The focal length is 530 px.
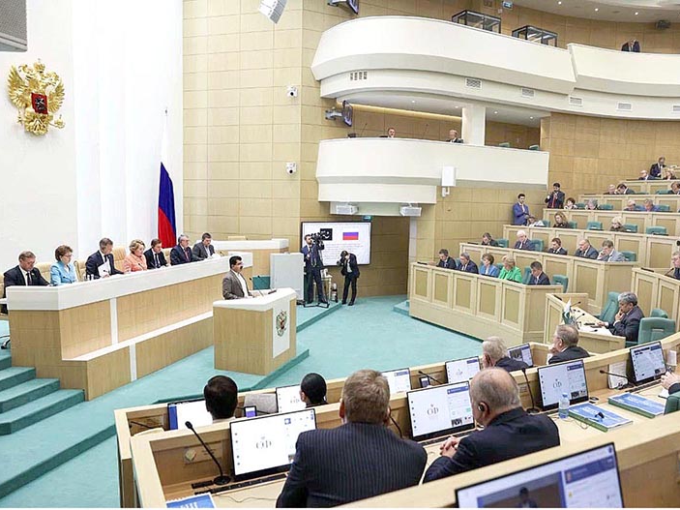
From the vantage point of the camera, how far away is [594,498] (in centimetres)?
144

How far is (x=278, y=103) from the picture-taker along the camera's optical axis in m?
12.1

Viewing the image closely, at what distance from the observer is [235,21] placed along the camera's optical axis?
12.2 metres

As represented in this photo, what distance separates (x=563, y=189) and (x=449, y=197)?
426 cm

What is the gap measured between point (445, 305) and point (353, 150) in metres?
3.89

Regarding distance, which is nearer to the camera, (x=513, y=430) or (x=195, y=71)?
(x=513, y=430)

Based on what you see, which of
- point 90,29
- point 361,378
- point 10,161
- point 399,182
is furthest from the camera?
point 399,182

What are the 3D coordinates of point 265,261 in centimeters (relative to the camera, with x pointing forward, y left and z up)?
(1135, 158, -14)

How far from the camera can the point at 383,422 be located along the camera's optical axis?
206 centimetres

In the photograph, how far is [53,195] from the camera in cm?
854

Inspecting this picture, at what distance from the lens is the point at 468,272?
9.59 meters

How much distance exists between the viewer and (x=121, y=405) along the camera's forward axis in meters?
5.25

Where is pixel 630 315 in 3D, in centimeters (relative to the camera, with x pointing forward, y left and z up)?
(584, -322, -67)

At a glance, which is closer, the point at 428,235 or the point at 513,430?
the point at 513,430

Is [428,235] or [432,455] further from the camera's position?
[428,235]

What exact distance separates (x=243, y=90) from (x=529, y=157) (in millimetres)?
6938

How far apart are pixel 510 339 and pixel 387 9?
27.8 feet

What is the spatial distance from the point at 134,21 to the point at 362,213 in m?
5.99

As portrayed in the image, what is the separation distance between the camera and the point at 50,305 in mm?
5246

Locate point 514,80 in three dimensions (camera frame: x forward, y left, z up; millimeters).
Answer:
(12169, -4012, 4009)

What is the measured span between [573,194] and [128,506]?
14223mm

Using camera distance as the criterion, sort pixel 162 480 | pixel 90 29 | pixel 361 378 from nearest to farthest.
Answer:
1. pixel 361 378
2. pixel 162 480
3. pixel 90 29

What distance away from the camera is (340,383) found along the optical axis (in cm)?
365
